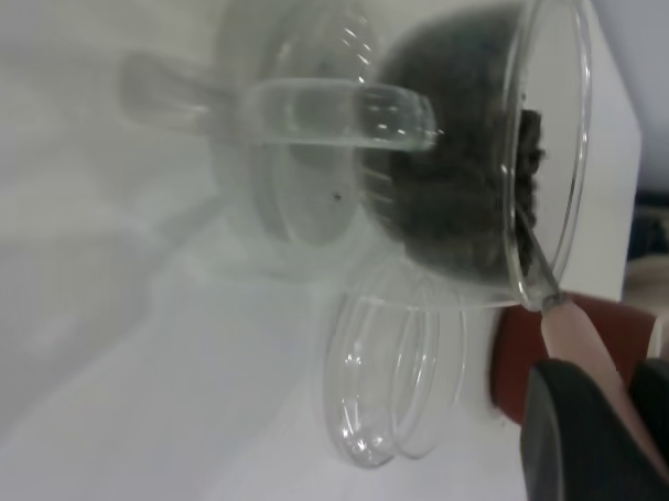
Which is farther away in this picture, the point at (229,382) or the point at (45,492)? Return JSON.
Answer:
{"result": "point at (229,382)"}
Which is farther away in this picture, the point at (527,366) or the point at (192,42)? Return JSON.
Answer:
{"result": "point at (527,366)"}
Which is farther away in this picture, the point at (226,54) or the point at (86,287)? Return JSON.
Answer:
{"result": "point at (226,54)"}
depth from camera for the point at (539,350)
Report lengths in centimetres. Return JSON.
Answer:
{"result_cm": 41.2}
